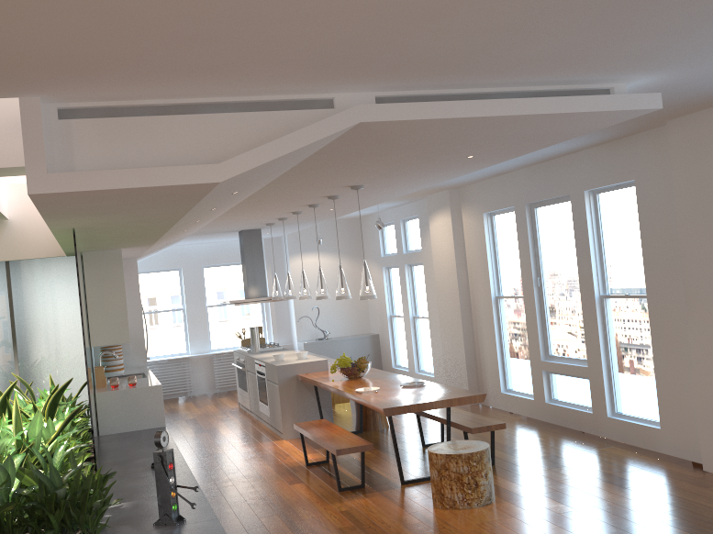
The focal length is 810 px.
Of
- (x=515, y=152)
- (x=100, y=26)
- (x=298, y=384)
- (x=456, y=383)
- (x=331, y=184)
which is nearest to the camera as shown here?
(x=100, y=26)

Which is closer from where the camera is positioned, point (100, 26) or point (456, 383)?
point (100, 26)

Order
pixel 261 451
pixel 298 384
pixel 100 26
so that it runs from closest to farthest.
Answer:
pixel 100 26 < pixel 261 451 < pixel 298 384

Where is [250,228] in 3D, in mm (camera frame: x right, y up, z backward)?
(-1457, 525, -11166)

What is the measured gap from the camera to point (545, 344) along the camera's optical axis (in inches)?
345

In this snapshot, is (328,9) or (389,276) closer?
(328,9)

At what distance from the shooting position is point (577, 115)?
15.1ft

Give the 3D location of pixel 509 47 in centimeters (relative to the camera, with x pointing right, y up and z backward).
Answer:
(68, 98, -367)

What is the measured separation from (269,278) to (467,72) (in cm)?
1016

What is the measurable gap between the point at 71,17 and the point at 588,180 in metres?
5.88

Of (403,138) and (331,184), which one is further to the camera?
(331,184)

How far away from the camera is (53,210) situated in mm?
4328

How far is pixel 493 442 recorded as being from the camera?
23.4ft

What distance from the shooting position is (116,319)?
328 inches

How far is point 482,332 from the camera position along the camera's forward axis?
32.8 ft

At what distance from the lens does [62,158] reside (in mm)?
3777

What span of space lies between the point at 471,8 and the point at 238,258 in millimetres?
11124

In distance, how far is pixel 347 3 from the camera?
283 cm

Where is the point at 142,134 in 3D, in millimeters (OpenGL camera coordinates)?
(-1036, 642, -3896)

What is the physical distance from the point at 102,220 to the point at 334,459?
2.81 meters

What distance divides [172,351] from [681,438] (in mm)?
8887

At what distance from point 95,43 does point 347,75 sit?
129 centimetres

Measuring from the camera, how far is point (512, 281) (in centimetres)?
943
